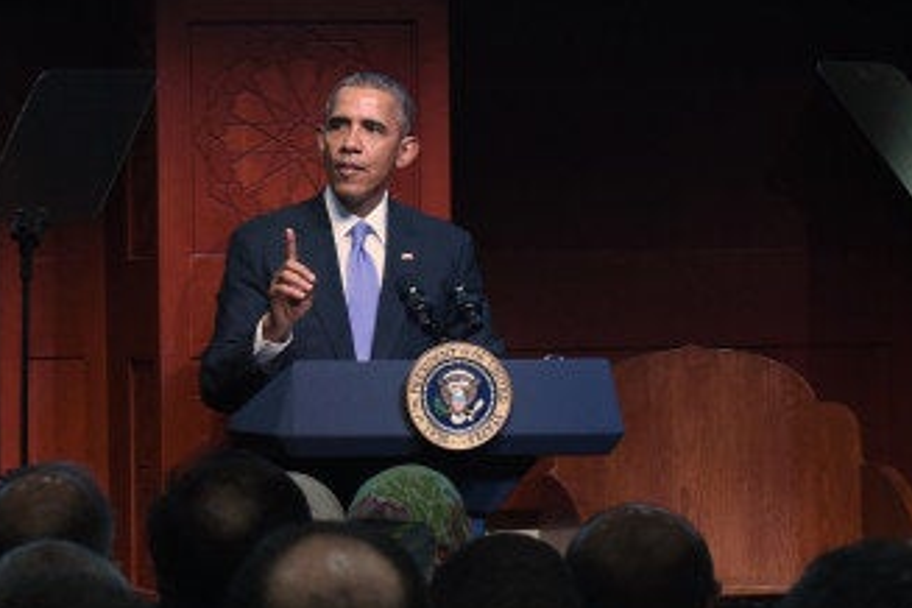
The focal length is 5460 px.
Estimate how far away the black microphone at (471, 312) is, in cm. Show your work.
Opposite edges: (461, 285), (466, 338)
True size parallel to the image plane: about 11.9 cm
Size in the image = sqrt((466 - 461)^2 + (338 - 285)^2) = 53 px
Depth = focal length * true size / size in the image = 5460 * 11.9 / 53 = 1225.9 cm
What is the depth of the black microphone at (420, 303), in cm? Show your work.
Opposite edges: (401, 279), (441, 339)
True size parallel to the image plane: about 15.9 cm
Size in the image = sqrt((441 - 401)^2 + (339 - 279)^2) = 72 px
Depth = focal length * true size / size in the image = 5460 * 15.9 / 72 = 1205.8 cm
